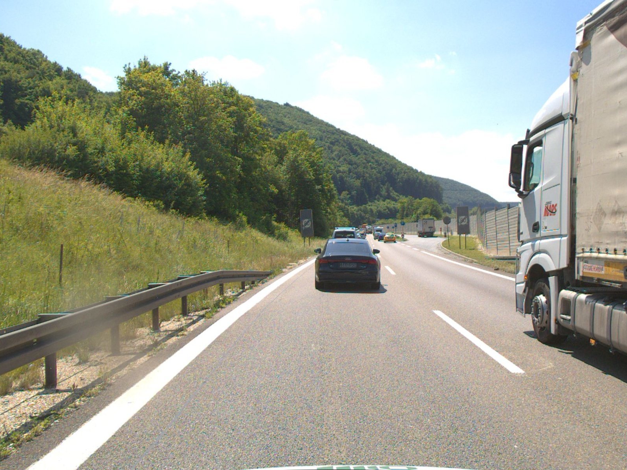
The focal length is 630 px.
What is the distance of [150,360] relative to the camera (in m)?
7.84

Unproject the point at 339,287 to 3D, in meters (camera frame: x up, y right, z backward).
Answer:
(-1.47, 0.78, -18.58)

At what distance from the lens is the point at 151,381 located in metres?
6.67

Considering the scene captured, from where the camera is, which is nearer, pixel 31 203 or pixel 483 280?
pixel 31 203

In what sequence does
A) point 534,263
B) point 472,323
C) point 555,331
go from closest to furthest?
point 555,331
point 534,263
point 472,323

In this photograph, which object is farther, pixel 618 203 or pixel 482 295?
pixel 482 295

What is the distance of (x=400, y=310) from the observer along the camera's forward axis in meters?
13.0

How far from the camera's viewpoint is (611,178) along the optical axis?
6.97m

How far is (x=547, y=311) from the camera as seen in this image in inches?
359

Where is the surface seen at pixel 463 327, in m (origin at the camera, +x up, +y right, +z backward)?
(-1.50, 2.54, -10.66)

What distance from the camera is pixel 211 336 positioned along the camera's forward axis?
31.6 feet

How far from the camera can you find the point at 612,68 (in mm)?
6942

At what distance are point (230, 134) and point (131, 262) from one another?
34.4m

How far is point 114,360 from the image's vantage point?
7886mm

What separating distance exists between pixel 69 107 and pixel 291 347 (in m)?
34.7

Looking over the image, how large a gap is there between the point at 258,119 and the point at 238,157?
10.4 metres

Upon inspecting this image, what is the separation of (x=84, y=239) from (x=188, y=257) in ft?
23.7

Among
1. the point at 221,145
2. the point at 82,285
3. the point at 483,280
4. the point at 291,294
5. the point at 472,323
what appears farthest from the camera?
the point at 221,145

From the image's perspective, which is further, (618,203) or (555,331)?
(555,331)

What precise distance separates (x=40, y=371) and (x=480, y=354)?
5365 millimetres

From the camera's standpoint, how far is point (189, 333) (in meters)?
9.96

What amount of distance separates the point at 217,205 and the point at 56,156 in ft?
55.9

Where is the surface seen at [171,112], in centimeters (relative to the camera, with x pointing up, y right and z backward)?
(955, -1161, -5226)
